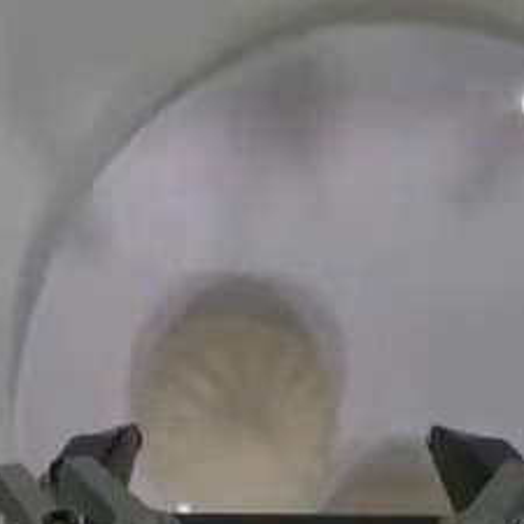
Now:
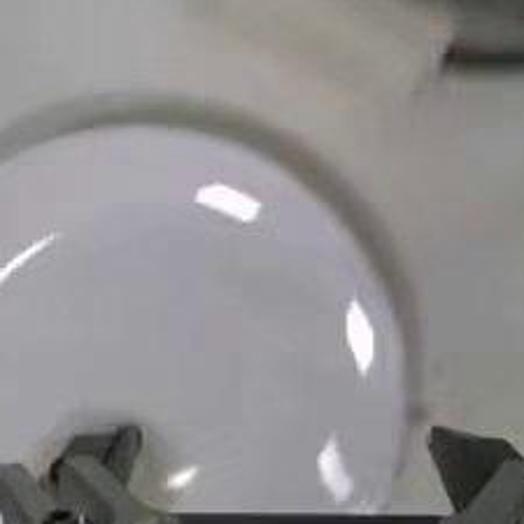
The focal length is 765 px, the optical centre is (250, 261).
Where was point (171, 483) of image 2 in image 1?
hidden
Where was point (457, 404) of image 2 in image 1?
out of view
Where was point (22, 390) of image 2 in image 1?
[246, 462]
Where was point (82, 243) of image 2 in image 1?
[243, 237]
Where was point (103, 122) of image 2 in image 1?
[201, 72]
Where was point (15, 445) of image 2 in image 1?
out of view
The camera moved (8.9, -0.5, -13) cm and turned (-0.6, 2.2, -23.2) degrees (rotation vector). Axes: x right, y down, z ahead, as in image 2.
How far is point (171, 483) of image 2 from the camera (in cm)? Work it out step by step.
Same point in image 1: hidden, so can't triangulate
Estimated depth ≈ 46.6 cm
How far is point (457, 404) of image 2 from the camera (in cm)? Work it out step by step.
Same point in image 1: out of view, so can't triangulate
Estimated depth ≈ 49.4 cm
